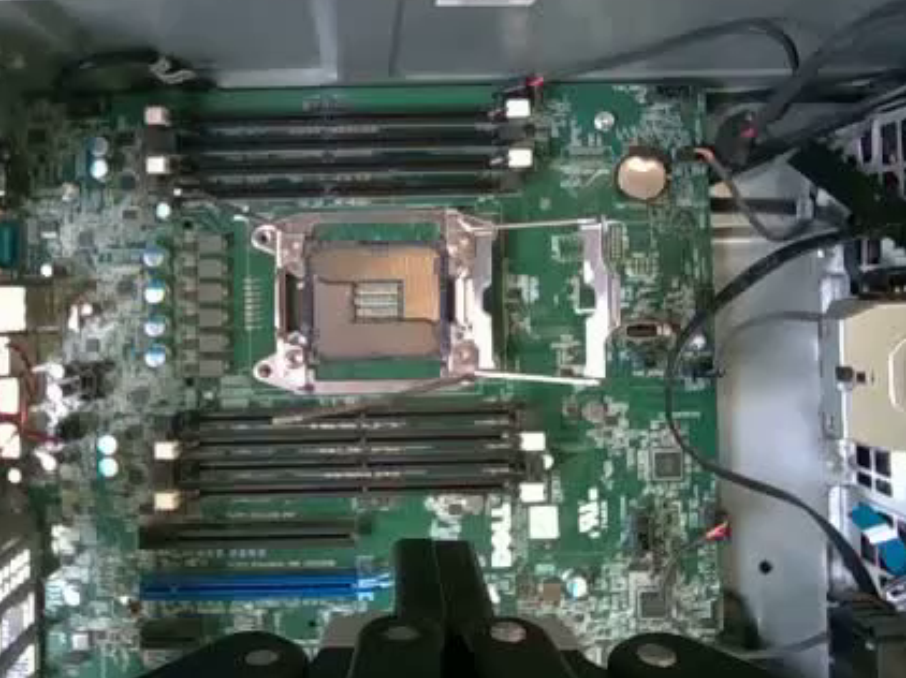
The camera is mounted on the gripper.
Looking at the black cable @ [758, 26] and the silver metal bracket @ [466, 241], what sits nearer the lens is the black cable.
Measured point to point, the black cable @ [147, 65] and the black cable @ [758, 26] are 8.6 in apart.
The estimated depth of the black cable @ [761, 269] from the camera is 11.8 in.
